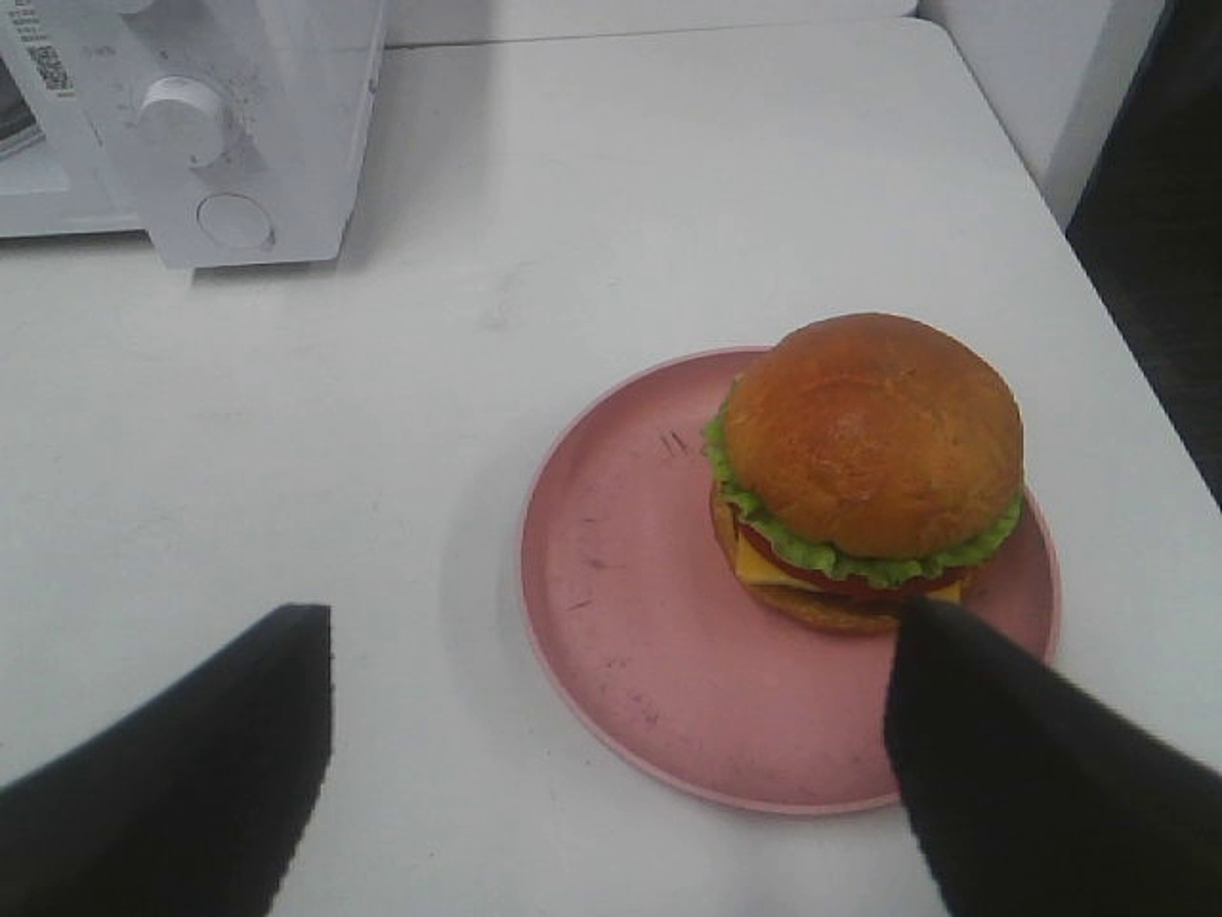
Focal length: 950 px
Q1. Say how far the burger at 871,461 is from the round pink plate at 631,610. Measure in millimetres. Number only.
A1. 119

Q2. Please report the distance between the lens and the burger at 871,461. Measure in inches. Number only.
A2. 12.6

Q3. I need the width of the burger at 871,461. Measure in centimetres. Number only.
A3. 10.7

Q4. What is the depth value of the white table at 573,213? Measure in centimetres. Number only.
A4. 56.1

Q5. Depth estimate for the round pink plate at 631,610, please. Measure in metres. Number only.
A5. 0.383

